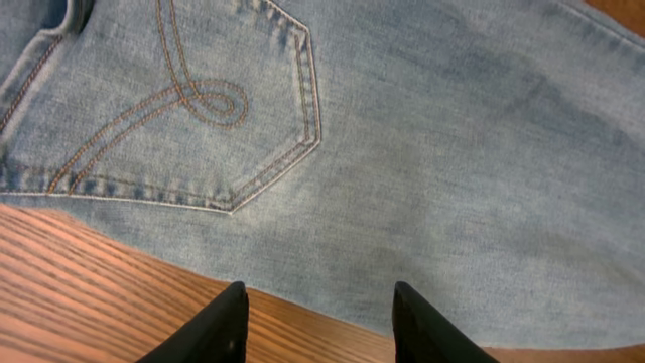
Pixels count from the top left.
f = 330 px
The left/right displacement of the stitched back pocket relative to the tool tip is 9 cm left.
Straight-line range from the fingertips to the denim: 12 cm.
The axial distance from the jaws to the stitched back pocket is 11 cm.
